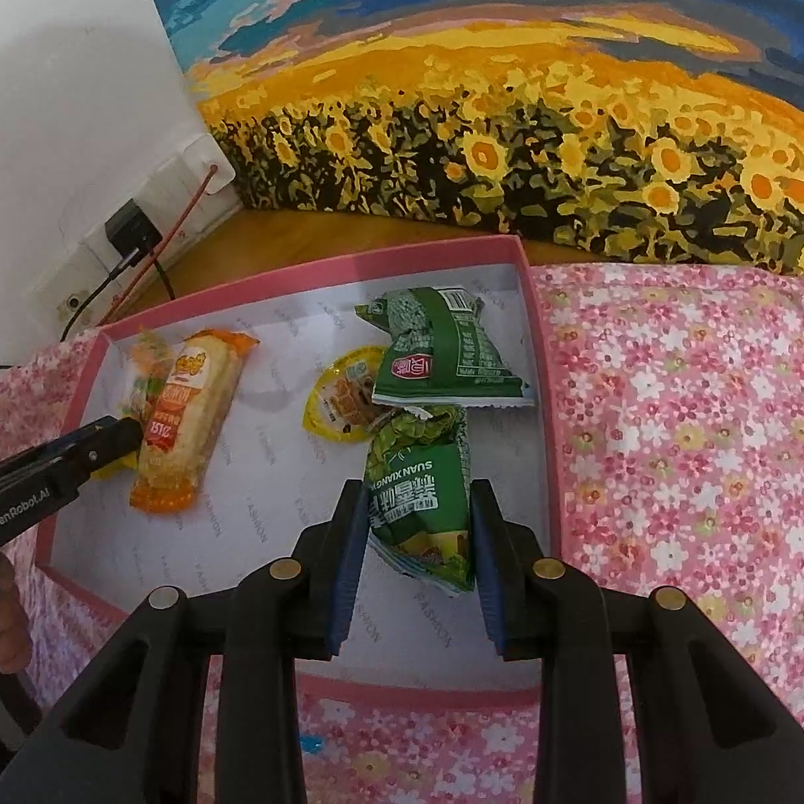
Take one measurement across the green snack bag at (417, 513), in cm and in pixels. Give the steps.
Physical span ~ 4.7 cm
Edges: (415, 416), (419, 577)
Span in pixels = sqrt((419 - 415)**2 + (577 - 416)**2) = 161 px
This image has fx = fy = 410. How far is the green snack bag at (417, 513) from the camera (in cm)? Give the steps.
Depth = focal length * physical span / span in pixels = 410 * 4.7 / 161 = 12.0 cm
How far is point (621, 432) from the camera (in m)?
0.14
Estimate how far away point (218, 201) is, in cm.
35.2
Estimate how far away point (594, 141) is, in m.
0.16
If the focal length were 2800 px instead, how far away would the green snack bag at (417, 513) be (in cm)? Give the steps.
Depth = focal length * physical span / span in pixels = 2800 * 4.7 / 161 = 81.7 cm
